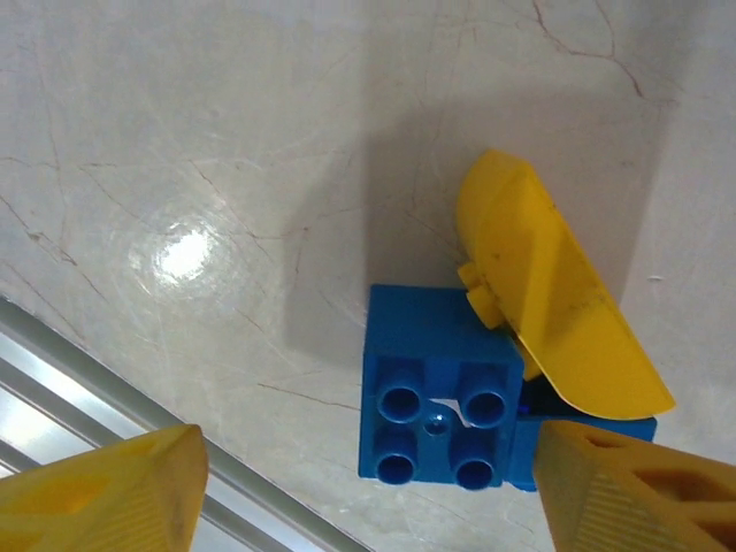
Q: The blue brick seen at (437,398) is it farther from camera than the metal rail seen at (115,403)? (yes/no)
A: no
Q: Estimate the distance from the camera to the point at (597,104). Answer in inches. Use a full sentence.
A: The point at (597,104) is at a depth of 4.1 inches.
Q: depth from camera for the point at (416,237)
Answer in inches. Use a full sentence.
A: The point at (416,237) is at a depth of 4.6 inches.
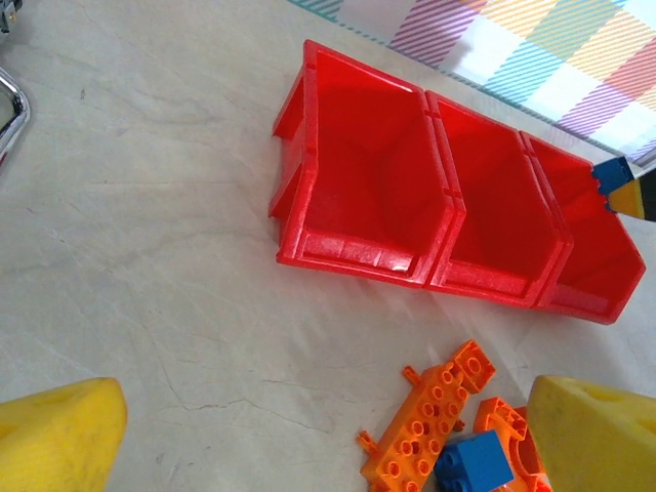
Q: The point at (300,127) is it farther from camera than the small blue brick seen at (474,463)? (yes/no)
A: yes
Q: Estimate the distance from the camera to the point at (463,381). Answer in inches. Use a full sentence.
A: The point at (463,381) is at a depth of 12.4 inches.
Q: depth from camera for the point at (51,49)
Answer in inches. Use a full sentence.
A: The point at (51,49) is at a depth of 12.1 inches.
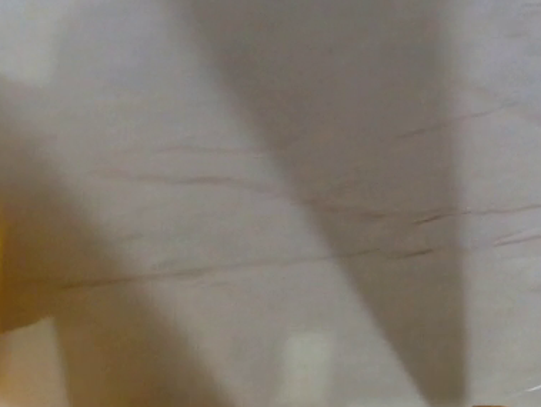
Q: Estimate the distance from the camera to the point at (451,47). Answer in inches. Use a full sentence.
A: The point at (451,47) is at a depth of 2.8 inches.
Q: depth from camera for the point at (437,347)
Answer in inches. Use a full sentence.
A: The point at (437,347) is at a depth of 3.4 inches.
